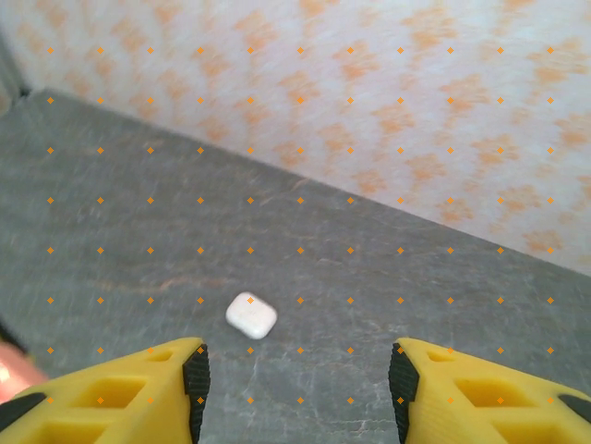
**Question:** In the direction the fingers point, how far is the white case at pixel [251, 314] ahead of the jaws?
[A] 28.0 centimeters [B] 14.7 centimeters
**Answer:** [A] 28.0 centimeters

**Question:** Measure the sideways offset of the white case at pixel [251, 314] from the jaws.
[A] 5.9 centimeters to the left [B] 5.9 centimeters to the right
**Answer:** [A] 5.9 centimeters to the left

